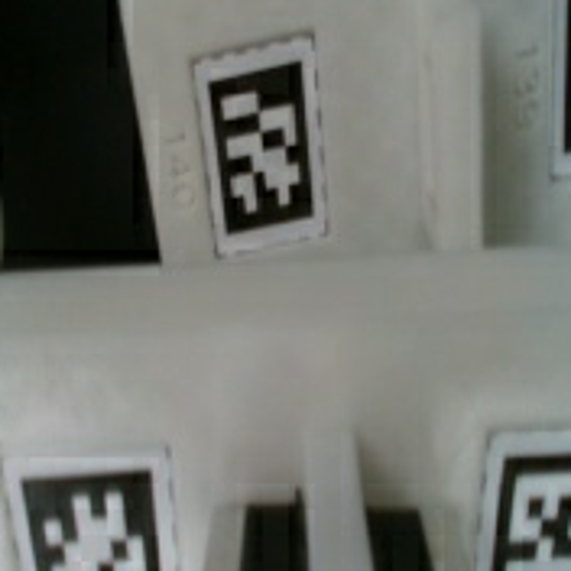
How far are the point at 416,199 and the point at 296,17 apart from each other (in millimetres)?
34

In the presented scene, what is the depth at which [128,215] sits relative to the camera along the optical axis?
4.99 inches

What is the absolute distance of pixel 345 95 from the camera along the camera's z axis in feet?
0.349

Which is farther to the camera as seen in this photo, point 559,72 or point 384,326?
point 559,72

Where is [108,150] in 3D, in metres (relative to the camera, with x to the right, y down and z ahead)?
(-0.042, -0.018, 0.123)

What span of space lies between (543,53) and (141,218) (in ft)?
0.305

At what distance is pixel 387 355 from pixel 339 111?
4.4cm

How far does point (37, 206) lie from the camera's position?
0.126 metres

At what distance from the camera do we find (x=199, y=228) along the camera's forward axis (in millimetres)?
114

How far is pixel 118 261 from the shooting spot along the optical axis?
0.425ft

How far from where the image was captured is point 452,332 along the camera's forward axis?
0.072 meters

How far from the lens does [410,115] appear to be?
0.351ft

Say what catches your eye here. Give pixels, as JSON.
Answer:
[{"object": "white tagged panel", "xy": [121, 400]}]

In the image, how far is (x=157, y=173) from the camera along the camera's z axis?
11.0cm

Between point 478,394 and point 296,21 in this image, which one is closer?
point 478,394

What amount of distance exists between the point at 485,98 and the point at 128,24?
2.90 inches

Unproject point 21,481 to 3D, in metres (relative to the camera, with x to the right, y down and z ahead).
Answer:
(-0.039, 0.016, 0.076)
